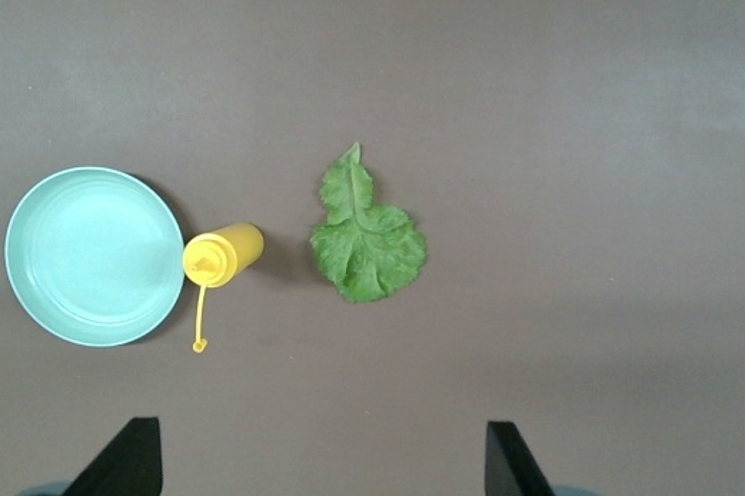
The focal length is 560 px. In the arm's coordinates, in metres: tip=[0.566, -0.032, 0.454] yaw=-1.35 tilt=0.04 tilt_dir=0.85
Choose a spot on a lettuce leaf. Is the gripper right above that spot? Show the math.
Lettuce leaf: pixel (369, 245)
Where the gripper would land: (361, 254)
Error right in the picture ≈ 0.008 m
Error up in the picture ≈ 0.010 m
Picture right, in the arm's axes = (cos(yaw), sin(yaw)) = (cos(-1.35), sin(-1.35)) = (0.219, -0.976)
Picture up, in the arm's axes = (-sin(yaw), cos(yaw)) = (0.976, 0.219)
Move = error right × picture right + error up × picture up = 0.008 × (0.219, -0.976) + 0.010 × (0.976, 0.219) = (0.012, -0.006) m
Goal = tip + move = (0.566, -0.032) + (0.012, -0.006) = (0.578, -0.038) m
Length of the move = √(0.012² + (-0.006)²) = 0.013 m
Lined up (within 0.02 m)? 0.013 < 0.02, so yes
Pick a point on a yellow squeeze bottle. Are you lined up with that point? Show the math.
Yellow squeeze bottle: pixel (216, 255)
Where the gripper would land: (361, 254)
Error right in the picture ≈ -0.119 m
Error up in the picture ≈ 0.017 m
Picture right, in the arm's axes = (cos(yaw), sin(yaw)) = (cos(-1.35), sin(-1.35)) = (0.219, -0.976)
Picture up, in the arm's axes = (-sin(yaw), cos(yaw)) = (0.976, 0.219)
Move = error right × picture right + error up × picture up = -0.119 × (0.219, -0.976) + 0.017 × (0.976, 0.219) = (-0.009, 0.120) m
Goal = tip + move = (0.566, -0.032) + (-0.009, 0.120) = (0.557, 0.088) m
Length of the move = √((-0.009)² + 0.120²) = 0.120 m
Lined up (within 0.02 m)? 0.120 ≥ 0.02, so no
